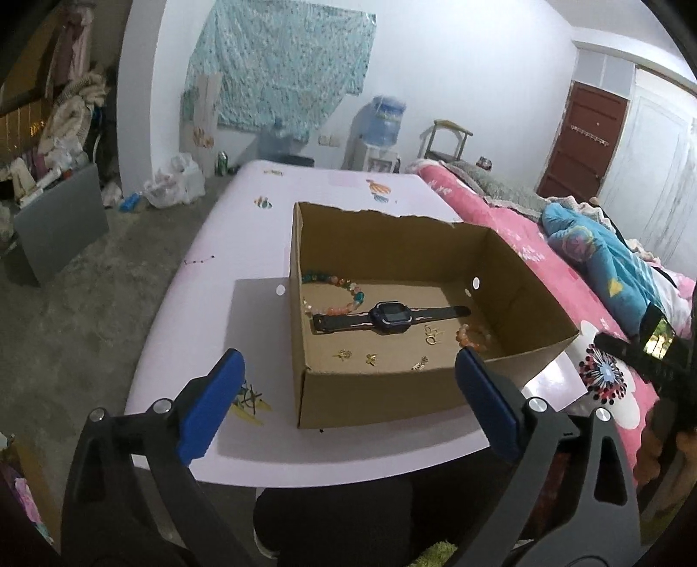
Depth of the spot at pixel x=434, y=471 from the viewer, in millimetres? 199 millimetres.
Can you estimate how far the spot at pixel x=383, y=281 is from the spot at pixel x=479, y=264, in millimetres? 166 millimetres.
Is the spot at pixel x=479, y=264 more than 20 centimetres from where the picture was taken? Yes.
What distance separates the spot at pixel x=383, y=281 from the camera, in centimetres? 38.9 centimetres.
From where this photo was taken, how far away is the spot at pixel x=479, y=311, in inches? 15.3 inches.
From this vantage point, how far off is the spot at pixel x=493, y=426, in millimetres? 71 millimetres.
